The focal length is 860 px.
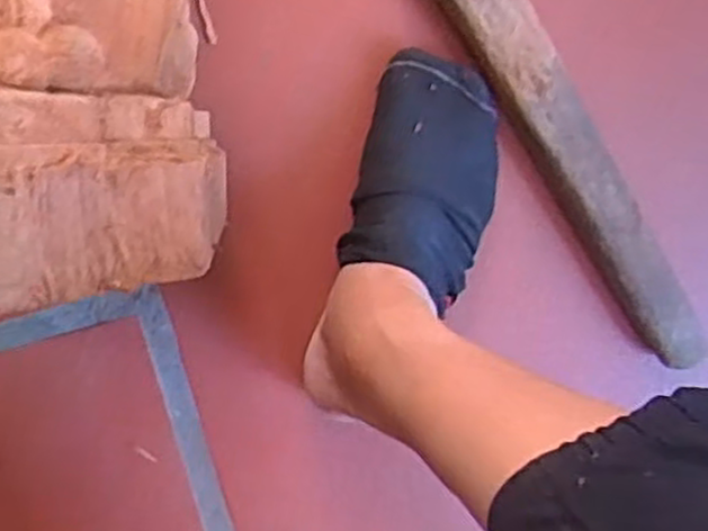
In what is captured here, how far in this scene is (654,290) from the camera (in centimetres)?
54.8

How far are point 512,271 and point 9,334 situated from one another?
12.85 inches

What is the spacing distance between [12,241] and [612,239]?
38.5 cm

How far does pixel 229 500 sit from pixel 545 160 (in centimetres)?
30.2

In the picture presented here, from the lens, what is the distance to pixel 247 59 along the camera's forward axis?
542 millimetres

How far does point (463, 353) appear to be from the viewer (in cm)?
42.4

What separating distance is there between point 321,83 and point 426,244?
0.406ft

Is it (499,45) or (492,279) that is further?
(492,279)

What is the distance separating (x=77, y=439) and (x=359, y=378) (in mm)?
206

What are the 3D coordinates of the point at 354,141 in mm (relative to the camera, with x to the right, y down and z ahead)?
(0, -79, 540)

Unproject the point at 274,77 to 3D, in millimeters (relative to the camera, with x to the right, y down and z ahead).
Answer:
(-51, -121, 544)

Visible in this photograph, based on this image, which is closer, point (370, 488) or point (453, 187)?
point (453, 187)

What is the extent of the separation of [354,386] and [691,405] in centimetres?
22.3

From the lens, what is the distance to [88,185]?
272 millimetres

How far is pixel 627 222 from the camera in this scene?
1.756 feet

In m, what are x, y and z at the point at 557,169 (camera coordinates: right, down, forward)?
(0.124, -0.059, 0.525)

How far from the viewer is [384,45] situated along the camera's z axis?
0.527m

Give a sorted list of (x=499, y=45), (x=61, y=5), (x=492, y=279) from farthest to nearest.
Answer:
(x=492, y=279) > (x=499, y=45) > (x=61, y=5)

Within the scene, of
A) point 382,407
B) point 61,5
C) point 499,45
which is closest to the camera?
point 61,5

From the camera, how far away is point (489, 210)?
0.548 meters

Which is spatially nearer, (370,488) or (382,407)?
(382,407)

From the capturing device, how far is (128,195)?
291mm

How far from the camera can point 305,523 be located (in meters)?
0.587
